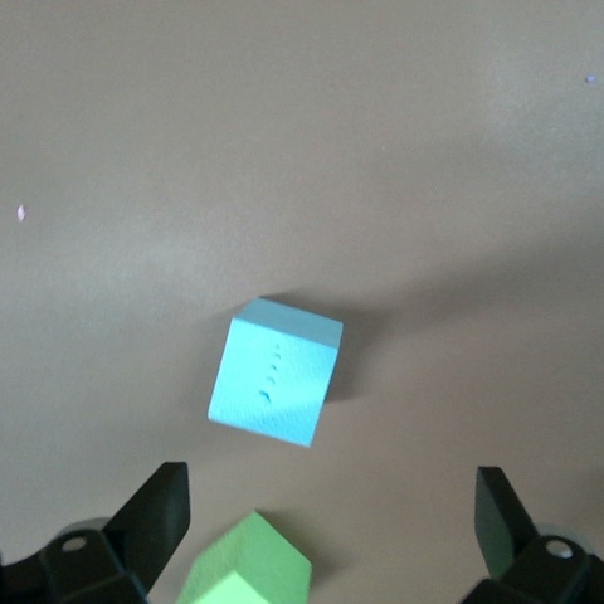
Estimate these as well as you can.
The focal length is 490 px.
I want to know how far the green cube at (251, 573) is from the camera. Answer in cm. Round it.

I'd estimate 30 cm.

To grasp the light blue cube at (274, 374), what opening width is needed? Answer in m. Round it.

I'd put it at 0.06 m.

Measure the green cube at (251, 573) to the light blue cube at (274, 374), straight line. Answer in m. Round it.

Close to 0.14 m.

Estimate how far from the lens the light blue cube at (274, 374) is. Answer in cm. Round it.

Roughly 26 cm.

